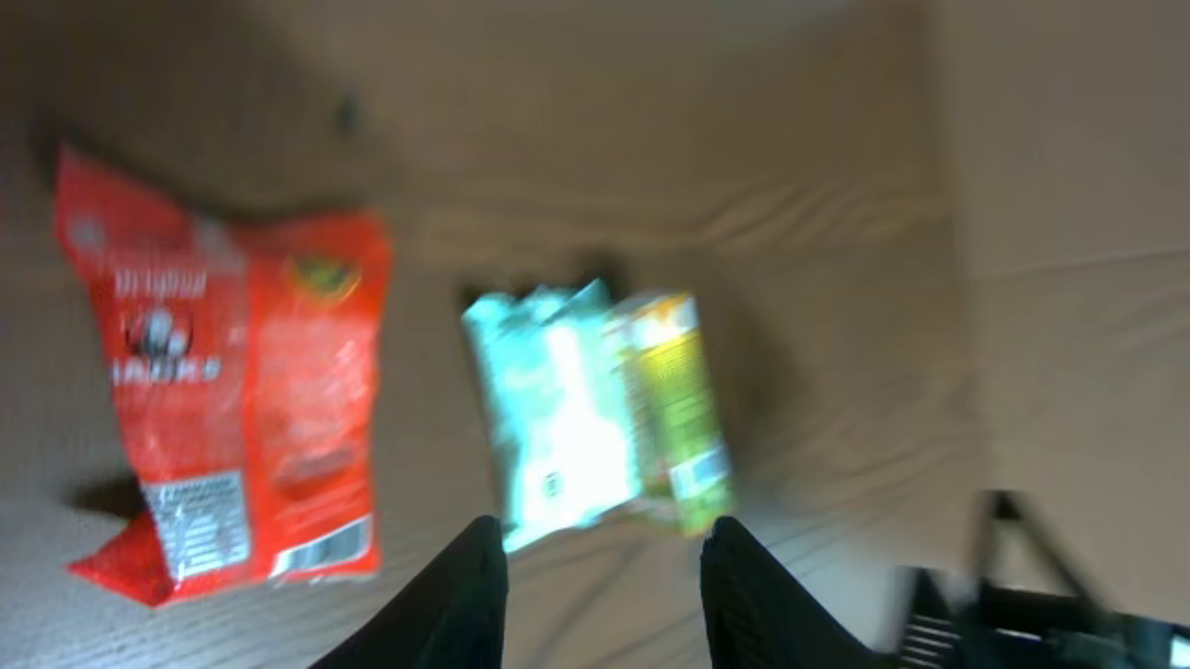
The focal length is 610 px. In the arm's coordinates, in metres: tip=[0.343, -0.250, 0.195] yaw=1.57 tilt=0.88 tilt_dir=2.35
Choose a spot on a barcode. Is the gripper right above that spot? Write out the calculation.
Barcode: at (341, 547)
Spot straight below the gripper: (298, 462)
Offset right in the image ~ 0.020 m
Offset up in the image ~ -0.035 m
Image right, in the arm's axes = (cos(yaw), sin(yaw)) = (cos(1.57), sin(1.57)) = (0.001, 1.000)
Image up, in the arm's axes = (-sin(yaw), cos(yaw)) = (-1.000, 0.001)
Move = offset right * image right + offset up * image up = 0.020 * (0.001, 1.000) + (-0.035) * (-1.000, 0.001) = (0.035, 0.020) m
Target = tip + move = (0.343, -0.250) + (0.035, 0.020) = (0.378, -0.230) m
Length of the move = sqrt(0.035**2 + 0.020**2) = 0.040 m
Lined up (within 0.02 m)? 0.040 >= 0.02, so no
